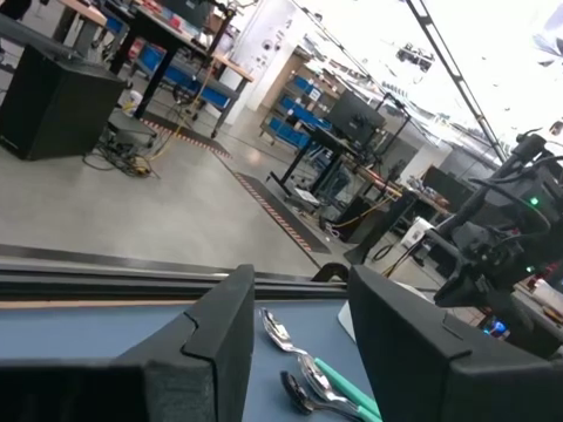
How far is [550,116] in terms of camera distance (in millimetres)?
4157

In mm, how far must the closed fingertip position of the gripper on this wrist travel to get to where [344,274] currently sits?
613

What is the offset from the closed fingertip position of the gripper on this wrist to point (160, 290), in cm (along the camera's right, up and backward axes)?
(-12.7, -5.8, -26.3)

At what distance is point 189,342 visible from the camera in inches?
2.44

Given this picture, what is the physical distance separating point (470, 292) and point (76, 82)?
6.826ft

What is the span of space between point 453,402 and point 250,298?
0.046 m

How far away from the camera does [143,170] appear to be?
2.752 m

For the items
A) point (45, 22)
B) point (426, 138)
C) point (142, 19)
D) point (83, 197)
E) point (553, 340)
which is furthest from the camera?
point (426, 138)

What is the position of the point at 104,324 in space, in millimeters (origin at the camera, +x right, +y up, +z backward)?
(-146, -93, -306)

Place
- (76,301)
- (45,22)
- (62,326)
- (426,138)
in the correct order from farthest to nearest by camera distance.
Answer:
(426,138) → (45,22) → (76,301) → (62,326)

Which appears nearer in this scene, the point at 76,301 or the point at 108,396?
the point at 108,396

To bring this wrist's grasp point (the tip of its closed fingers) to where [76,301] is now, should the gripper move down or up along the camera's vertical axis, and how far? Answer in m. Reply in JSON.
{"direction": "down", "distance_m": 0.055}

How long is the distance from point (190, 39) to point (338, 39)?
2841mm

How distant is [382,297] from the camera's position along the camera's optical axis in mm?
84

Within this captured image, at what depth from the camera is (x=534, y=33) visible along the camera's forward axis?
3723 mm

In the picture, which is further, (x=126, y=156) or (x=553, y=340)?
(x=126, y=156)

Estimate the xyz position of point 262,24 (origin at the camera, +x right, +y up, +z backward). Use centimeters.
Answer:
(-25.1, 238.0, -483.8)

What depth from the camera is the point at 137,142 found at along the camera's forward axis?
9.804 ft

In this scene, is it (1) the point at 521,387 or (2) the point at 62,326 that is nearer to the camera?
(1) the point at 521,387

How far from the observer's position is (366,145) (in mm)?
4379

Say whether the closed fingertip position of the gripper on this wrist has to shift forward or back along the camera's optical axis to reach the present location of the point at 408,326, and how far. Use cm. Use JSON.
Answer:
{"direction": "back", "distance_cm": 3.8}

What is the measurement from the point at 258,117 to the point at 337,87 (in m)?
1.218

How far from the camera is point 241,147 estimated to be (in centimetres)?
528.2

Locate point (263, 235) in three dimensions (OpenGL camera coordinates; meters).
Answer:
(-0.156, -0.202, -3.181)

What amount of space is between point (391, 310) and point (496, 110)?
5.214m

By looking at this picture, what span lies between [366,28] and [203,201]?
11.485ft

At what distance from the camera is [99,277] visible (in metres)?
0.328
